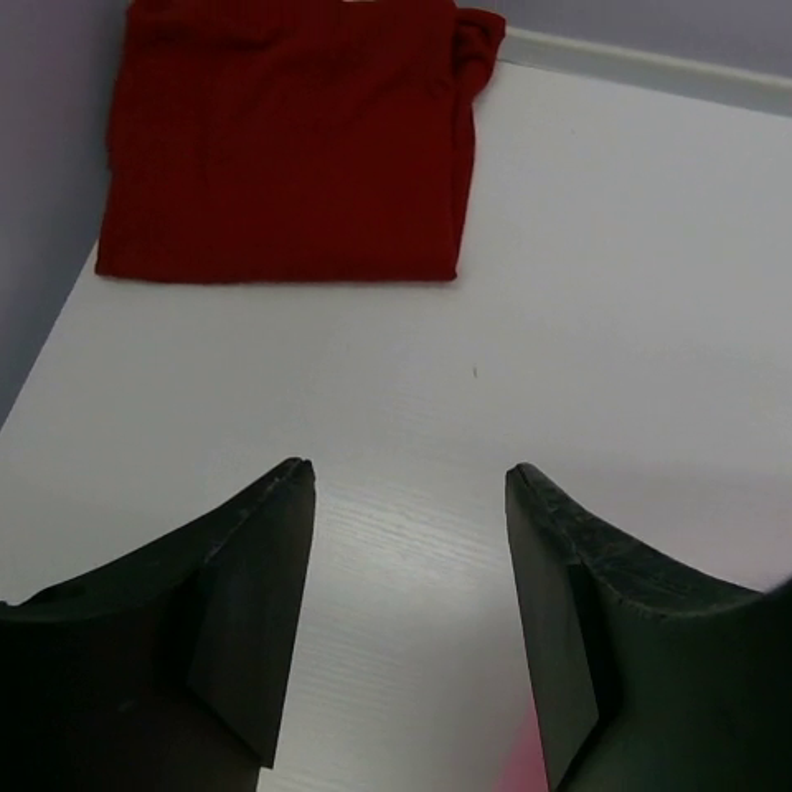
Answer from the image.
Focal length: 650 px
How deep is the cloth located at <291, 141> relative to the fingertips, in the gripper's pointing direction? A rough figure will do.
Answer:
Counting only the direction the gripper points, the cloth located at <291, 141> is ahead of the jaw tips by 33 cm.
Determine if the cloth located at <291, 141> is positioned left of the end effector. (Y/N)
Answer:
Y
